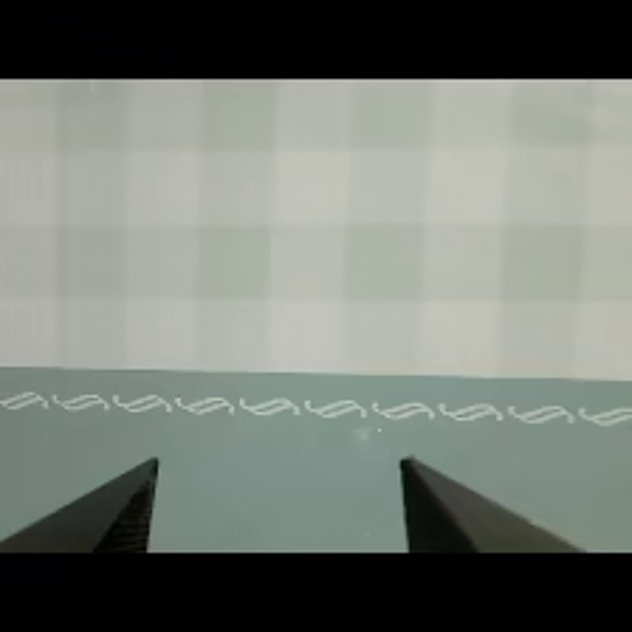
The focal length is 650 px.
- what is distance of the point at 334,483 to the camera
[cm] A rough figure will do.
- 35 centimeters
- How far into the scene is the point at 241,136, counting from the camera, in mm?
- 344 millimeters
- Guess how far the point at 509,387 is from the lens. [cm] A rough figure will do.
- 34 centimeters
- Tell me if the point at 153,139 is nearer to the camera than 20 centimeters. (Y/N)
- N
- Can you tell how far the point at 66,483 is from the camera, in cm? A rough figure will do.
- 36 centimeters
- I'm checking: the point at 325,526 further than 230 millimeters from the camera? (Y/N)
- Y
